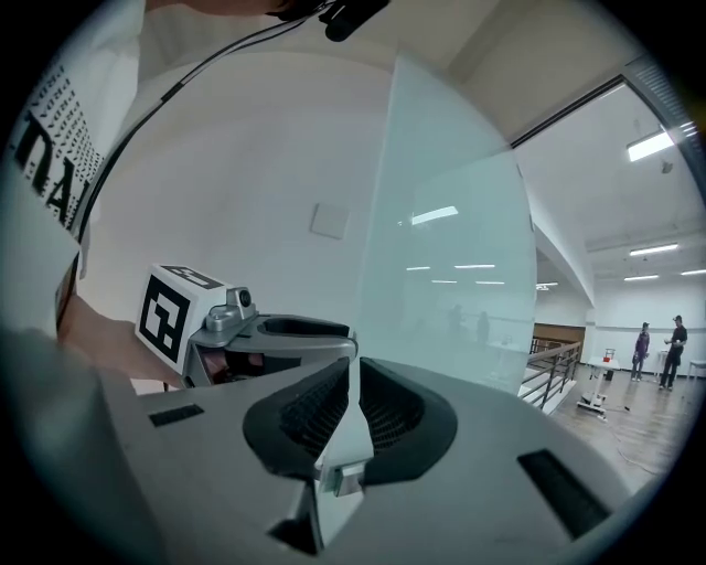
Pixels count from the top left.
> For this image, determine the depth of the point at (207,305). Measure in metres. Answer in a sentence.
The depth of the point at (207,305) is 0.127m.
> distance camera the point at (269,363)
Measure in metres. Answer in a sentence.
Along the camera's viewing axis, the point at (269,363) is 0.115m out.
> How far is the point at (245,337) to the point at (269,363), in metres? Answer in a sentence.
Between the point at (245,337) and the point at (269,363), the distance is 0.033m.
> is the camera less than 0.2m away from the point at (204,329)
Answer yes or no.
yes
